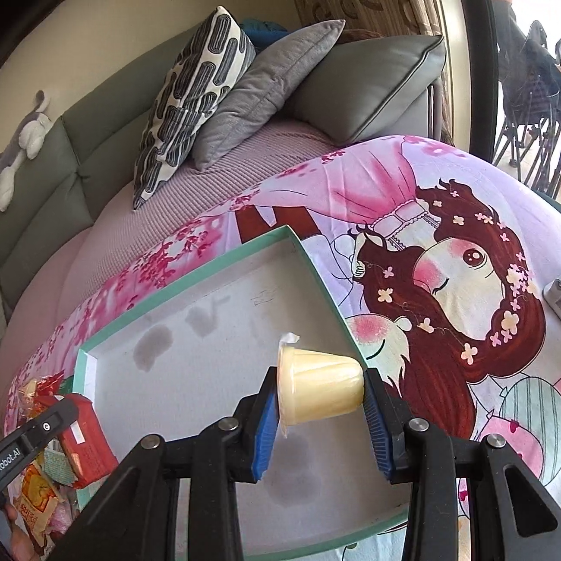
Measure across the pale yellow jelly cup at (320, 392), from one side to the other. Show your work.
Real size ≈ 2.8 cm
Edges: (320, 352), (320, 419)
Size in pixels = 419 - 352 = 67 px
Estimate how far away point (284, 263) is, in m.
0.23
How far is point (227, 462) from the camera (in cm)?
6.2
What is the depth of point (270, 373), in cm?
10.6
